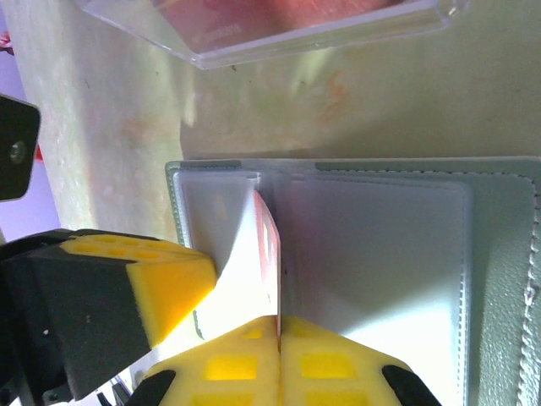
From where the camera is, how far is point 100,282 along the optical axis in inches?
4.77

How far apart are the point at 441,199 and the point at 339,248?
0.038 meters

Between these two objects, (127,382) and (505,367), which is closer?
(505,367)

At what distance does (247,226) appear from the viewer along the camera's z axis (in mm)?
137

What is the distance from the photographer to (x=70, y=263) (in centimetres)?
11.9

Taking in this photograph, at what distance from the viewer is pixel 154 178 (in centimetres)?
20.8

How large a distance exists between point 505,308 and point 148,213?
8.24 inches

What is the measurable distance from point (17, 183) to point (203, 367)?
0.138m

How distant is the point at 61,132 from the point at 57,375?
12.64 inches

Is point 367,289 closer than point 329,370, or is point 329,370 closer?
point 329,370

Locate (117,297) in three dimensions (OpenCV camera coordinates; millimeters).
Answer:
(-58, 35, 123)

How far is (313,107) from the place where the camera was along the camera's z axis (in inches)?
4.11

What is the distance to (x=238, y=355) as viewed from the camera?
7.1 cm

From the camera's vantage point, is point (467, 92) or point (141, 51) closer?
point (467, 92)

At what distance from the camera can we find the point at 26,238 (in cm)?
14.4

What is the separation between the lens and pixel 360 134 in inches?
3.71

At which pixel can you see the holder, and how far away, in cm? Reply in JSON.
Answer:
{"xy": [499, 255], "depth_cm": 7.5}

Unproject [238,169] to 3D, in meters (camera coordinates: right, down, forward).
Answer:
(-0.014, -0.014, 0.137)
